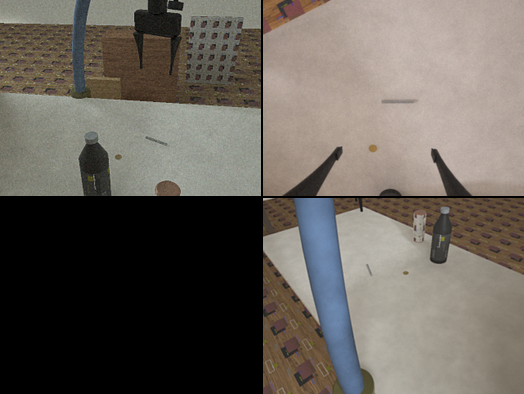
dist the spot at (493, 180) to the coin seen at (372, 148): 34.2 cm.
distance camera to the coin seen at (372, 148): 44.4 cm.
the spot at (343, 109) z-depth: 42.5 cm.
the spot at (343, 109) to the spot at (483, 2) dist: 40.0 cm.
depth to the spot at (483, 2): 36.9 cm.
